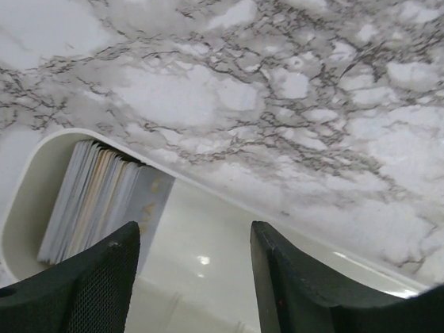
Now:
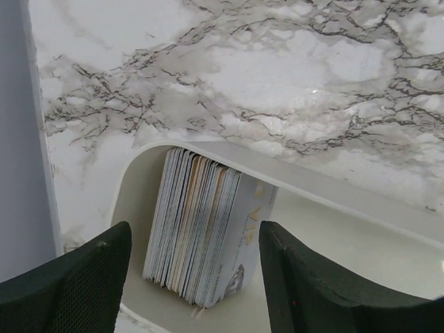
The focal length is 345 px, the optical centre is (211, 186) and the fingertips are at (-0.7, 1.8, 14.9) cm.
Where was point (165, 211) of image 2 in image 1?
[66, 202]
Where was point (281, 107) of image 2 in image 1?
[179, 123]
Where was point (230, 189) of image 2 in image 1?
[129, 182]
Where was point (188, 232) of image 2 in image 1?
[86, 221]
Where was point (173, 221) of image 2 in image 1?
[72, 211]
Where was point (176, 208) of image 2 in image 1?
[77, 199]
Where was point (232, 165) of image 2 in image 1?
[137, 156]
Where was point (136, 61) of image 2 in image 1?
[53, 66]
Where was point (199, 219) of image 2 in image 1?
[97, 209]
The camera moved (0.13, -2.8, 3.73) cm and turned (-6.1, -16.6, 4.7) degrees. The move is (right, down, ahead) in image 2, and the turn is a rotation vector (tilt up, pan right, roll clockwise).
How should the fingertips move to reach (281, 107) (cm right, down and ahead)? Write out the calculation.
Match in image 1: (179, 123)
Lens distortion: small
Without the rotation = (179, 123) rotated by (6.1, 16.6, -4.7) degrees = (274, 82)
Shift in y = 82 - 107 = -25 px
Pixels from centre = 82 - 186 = -104 px
Depth = (focal length · move down - pixels from centre · move ahead) / shift = (345 · (-2.8) - (-104) · 3.73) / (-25) = (-966 - (-387.92)) / (-25) = -578.08 / (-25) = 23.1 cm
Right of the camera = (x - centre x) · depth / focal length = (281 - 211) · 23.1 / 345 = 4.7 cm
Down from the camera = (y - centre y) · depth / focal length = (107 - 186) · 23.1 / 345 = -5.3 cm
From the fingertips = (right, down, depth) - fingertips = (4.7, -5.3, 23.1) - (-0.7, 1.8, 14.9) = (5.4, -7.1, 8.2) cm
If I closed now, would that point be between the fingertips? no
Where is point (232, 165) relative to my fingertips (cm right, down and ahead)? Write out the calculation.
Match in image 1: (137, 156)
Lens distortion: small
Without the rotation = (137, 156) rotated by (6.1, 16.6, -4.7) degrees = (234, 121)
Shift in y = 121 - 165 = -44 px
Pixels from centre = 121 - 186 = -65 px
Depth = (focal length · move down - pixels from centre · move ahead) / shift = (345 · (-2.8) - (-65) · 3.73) / (-44) = (-966 - (-242.45)) / (-44) = -723.55 / (-44) = 16.4 cm
Right of the camera = (x - centre x) · depth / focal length = (232 - 211) · 16.4 / 345 = 1.0 cm
Down from the camera = (y - centre y) · depth / focal length = (165 - 186) · 16.4 / 345 = -1.0 cm
From the fingertips = (right, down, depth) - fingertips = (1.0, -1.0, 16.4) - (-0.7, 1.8, 14.9) = (1.7, -2.8, 1.5) cm
If I closed now, would that point be between the fingertips? no
